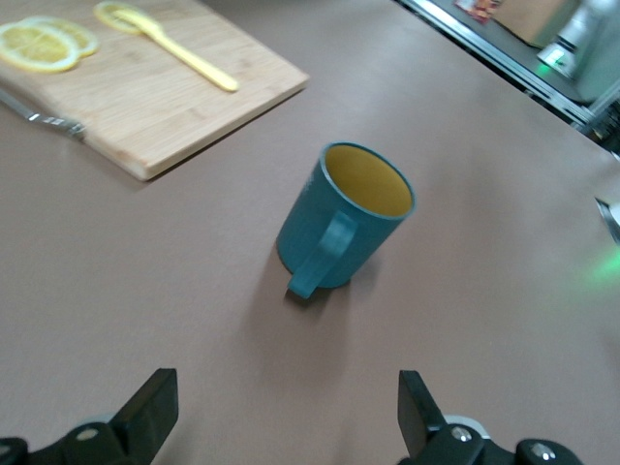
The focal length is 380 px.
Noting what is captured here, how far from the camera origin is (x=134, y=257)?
0.259m

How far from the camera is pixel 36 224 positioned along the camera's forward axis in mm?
244

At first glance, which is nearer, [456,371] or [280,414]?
[280,414]

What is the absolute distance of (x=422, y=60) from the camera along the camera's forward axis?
975mm

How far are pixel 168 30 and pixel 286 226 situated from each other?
31.5 cm

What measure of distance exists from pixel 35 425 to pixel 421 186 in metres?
0.466

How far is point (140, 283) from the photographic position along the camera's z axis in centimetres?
25.0

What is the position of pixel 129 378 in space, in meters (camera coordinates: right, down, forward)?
(-0.104, 0.080, 0.210)

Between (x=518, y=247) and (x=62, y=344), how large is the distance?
53.4 centimetres

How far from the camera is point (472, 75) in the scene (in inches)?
44.28

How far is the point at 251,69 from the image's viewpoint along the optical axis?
477 millimetres

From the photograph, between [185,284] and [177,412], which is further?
[185,284]

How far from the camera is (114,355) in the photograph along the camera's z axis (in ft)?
0.703

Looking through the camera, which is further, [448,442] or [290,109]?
[290,109]

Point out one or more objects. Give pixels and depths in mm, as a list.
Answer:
- cup (345, 221): 250 mm

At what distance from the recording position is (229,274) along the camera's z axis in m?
0.285

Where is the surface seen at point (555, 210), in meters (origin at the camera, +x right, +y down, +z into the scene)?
(0.448, -0.048, 0.688)

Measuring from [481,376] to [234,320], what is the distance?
0.740 feet
